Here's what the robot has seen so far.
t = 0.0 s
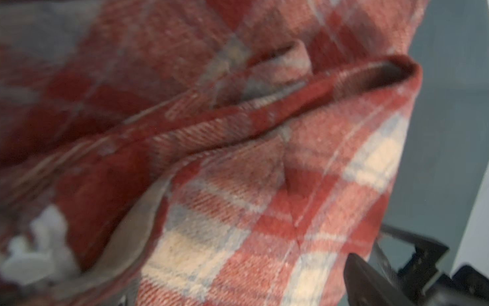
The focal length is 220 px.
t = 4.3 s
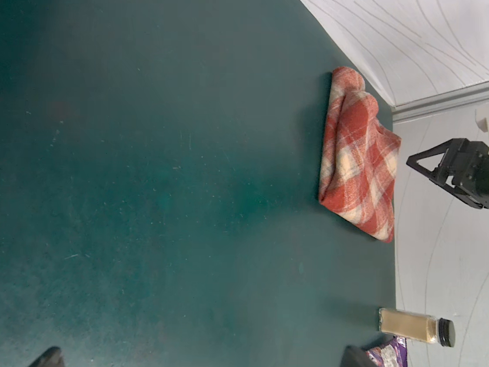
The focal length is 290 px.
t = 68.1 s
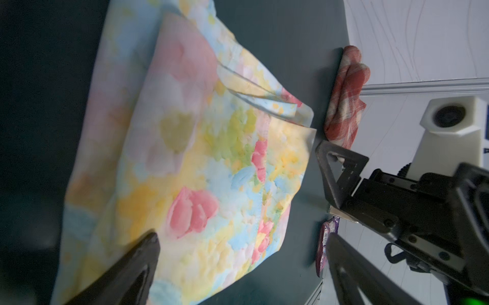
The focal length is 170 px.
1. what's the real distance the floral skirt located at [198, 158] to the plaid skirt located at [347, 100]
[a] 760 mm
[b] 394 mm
b
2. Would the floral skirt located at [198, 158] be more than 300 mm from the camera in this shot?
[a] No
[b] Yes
a
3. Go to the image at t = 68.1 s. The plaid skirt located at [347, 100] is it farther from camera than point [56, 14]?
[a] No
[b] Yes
b
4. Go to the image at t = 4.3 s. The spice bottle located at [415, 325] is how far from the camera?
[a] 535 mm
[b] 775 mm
a
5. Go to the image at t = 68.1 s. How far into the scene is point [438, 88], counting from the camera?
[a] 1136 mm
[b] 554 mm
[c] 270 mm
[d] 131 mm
b
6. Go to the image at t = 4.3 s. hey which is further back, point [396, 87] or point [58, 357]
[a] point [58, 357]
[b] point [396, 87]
b
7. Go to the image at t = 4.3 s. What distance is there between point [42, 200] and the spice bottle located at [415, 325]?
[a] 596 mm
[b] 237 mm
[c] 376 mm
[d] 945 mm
a
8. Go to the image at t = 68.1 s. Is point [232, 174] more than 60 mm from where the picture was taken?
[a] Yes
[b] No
a
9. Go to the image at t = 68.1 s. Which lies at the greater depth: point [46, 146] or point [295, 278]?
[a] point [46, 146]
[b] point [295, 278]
b
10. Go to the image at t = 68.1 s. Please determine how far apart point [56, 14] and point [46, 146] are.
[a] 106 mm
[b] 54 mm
b
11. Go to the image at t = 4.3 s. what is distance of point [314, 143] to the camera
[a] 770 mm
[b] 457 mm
b
